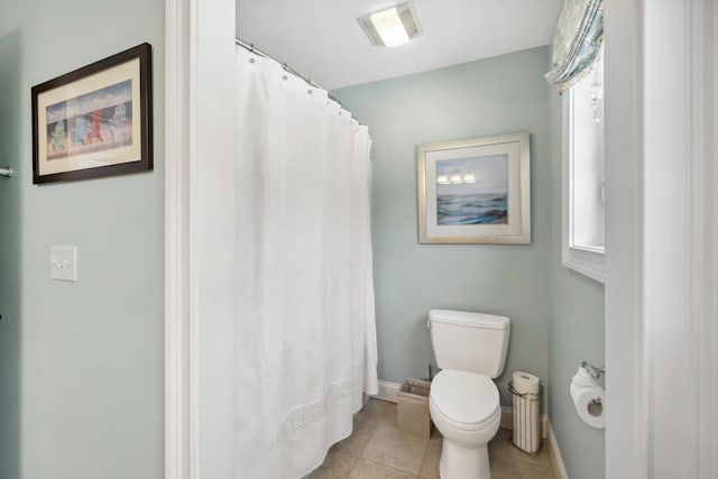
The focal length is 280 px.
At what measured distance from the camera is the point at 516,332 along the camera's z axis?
1.83m

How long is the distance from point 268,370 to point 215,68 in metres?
1.06

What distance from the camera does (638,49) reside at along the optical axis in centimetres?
41

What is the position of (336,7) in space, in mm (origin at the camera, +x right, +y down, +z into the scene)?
(-119, -1199, 1466)

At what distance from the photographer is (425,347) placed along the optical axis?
6.75 feet

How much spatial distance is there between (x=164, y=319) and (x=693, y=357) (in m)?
0.97

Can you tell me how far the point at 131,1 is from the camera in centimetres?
75

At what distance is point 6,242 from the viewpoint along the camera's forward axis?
1.04m

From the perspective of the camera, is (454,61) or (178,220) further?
(454,61)

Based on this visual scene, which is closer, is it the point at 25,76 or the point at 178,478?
the point at 178,478

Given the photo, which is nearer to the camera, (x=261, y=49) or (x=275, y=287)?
(x=275, y=287)

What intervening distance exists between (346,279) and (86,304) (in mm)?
1086

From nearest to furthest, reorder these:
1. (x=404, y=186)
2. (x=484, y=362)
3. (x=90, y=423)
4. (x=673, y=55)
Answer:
(x=673, y=55) → (x=90, y=423) → (x=484, y=362) → (x=404, y=186)

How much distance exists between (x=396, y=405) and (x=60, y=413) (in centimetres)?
184

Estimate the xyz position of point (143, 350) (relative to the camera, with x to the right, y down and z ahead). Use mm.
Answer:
(-554, 285, 728)

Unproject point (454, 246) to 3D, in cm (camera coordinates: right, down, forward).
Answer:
(67, 5, 199)

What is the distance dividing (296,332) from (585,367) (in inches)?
42.5

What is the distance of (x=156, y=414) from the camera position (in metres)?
0.70

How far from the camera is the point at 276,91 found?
1180 mm

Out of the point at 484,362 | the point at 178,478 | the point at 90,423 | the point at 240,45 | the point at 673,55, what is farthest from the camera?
the point at 484,362

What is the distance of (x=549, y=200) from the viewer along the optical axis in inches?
68.8

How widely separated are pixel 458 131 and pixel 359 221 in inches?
37.3

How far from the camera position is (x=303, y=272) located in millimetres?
1346
